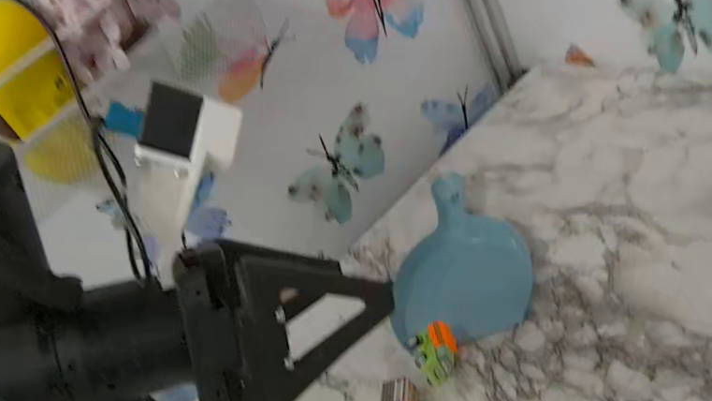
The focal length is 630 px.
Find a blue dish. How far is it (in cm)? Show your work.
Position in the image: (467, 268)
Edges: (405, 259), (530, 259)
Span in pixels = 530 - 405 = 125 px
Real span ~ 12.7 cm
Distance = focal length * real span / span in pixels = 630 * 12.7 / 125 = 64.0 cm
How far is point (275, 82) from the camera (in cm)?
72.6
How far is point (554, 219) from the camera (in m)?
0.614
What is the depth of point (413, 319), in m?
0.604
